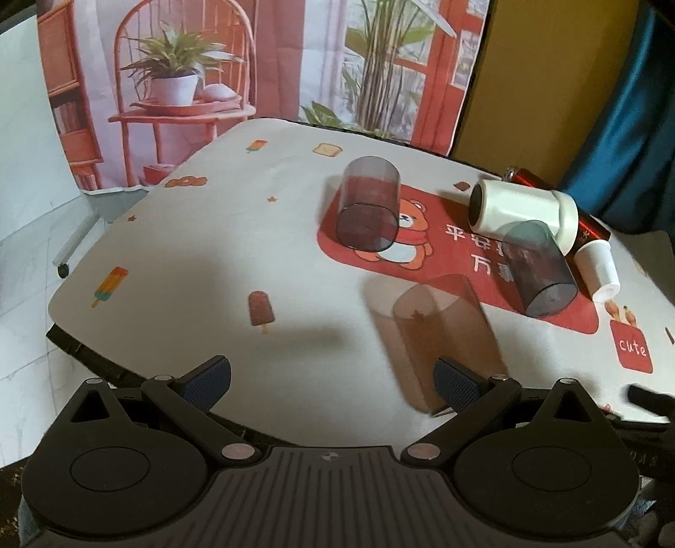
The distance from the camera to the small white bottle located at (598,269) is 28.9 centimeters.
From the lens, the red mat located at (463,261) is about 32.3 centimeters away.
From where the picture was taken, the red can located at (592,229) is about 32.6 centimeters away.
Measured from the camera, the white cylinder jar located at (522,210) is 30.1 centimeters away.
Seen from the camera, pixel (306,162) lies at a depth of 42.2 centimeters.
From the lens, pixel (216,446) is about 6.1 centimeters away.
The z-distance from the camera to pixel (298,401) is 21.2 centimeters.
